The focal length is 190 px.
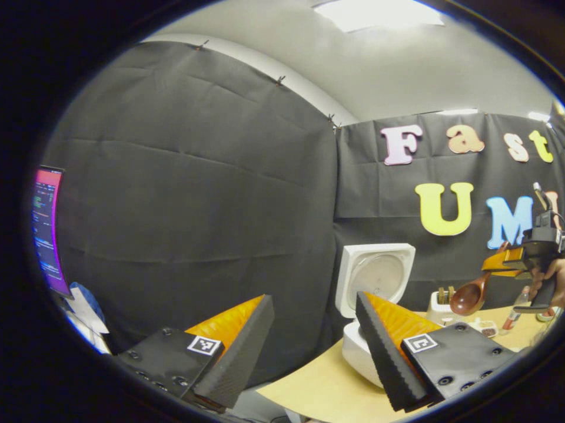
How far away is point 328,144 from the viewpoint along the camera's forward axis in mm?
1276

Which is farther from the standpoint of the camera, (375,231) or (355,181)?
(355,181)

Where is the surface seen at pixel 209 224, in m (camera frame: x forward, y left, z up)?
(0.648, 0.268, -0.051)

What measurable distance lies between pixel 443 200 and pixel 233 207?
106.5 centimetres

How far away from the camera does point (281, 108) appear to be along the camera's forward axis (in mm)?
965

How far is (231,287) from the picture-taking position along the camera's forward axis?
69.3cm

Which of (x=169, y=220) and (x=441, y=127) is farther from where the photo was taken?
(x=441, y=127)

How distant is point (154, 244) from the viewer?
49.1 cm

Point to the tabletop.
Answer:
[325,390]

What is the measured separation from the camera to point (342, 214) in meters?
1.168

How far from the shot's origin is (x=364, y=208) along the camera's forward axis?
1.072 metres

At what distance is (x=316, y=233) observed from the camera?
106.8cm

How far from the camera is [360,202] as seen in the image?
110.1 cm

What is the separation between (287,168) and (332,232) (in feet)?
1.747

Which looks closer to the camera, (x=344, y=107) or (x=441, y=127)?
(x=441, y=127)

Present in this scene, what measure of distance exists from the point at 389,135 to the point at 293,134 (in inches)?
27.04

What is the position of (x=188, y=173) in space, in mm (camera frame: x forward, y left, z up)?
(583, 332, 148)

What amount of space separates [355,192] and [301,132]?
0.566 metres

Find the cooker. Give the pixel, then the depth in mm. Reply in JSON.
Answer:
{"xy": [375, 279], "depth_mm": 453}
